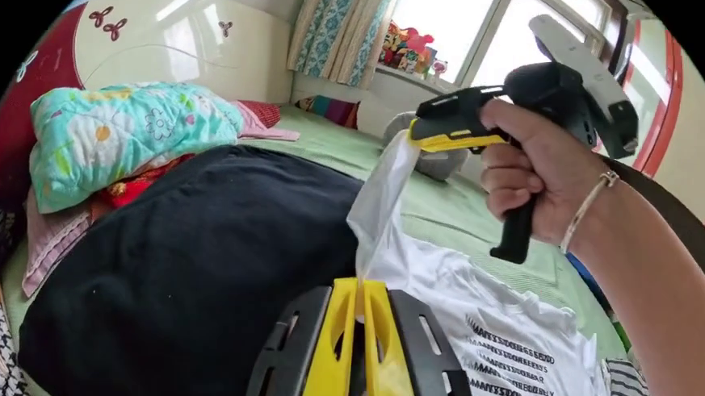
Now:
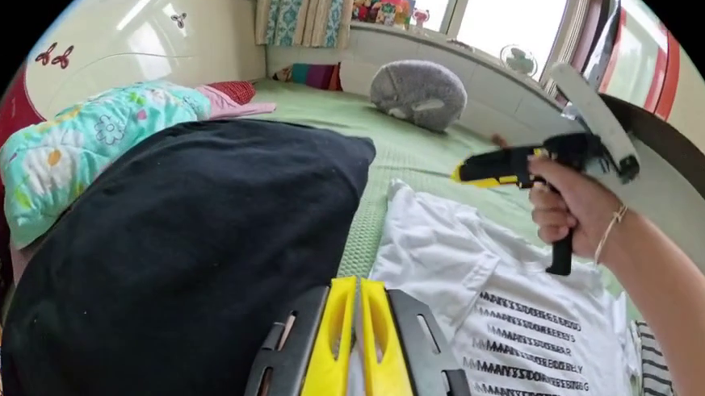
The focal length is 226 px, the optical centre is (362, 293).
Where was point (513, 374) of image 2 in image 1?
[494, 391]
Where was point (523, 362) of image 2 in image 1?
[503, 382]
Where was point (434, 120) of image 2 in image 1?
[437, 170]
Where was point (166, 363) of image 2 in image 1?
[249, 348]
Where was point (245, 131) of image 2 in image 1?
[302, 169]
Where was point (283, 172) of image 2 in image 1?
[340, 215]
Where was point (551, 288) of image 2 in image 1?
[527, 326]
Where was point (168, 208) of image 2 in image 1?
[250, 224]
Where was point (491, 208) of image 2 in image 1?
[481, 256]
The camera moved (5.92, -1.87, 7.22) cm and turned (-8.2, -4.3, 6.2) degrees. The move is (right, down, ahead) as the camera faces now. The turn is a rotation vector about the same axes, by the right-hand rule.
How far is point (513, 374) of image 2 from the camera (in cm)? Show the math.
In image 1: (494, 391)
Lens distortion: too large to triangulate
Estimated depth ~ 28.2 cm
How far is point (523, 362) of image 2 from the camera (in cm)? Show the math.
In image 1: (503, 382)
Lens distortion: too large to triangulate
Estimated depth ~ 29.0 cm
